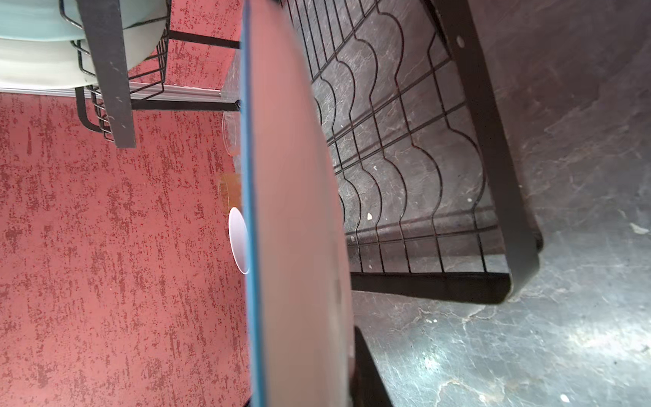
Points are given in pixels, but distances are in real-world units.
### Can you measure the point at (x=609, y=125) to the point at (x=354, y=364)?
20.0 cm

### Can you measure the point at (x=109, y=367) to the point at (x=548, y=329)?
79.3 cm

### Can you measure the point at (x=161, y=298) to the point at (x=428, y=312)?
65.5 cm

### What's the distance to the point at (x=428, y=312) from the camera position?
27.7 cm

### The point at (x=161, y=298) is how far from the camera?
64.9 cm

### Does the point at (x=609, y=125) appear deeper in the image than the point at (x=109, y=367)?
nope

### Find the depth of the point at (x=354, y=364).
7.4 cm

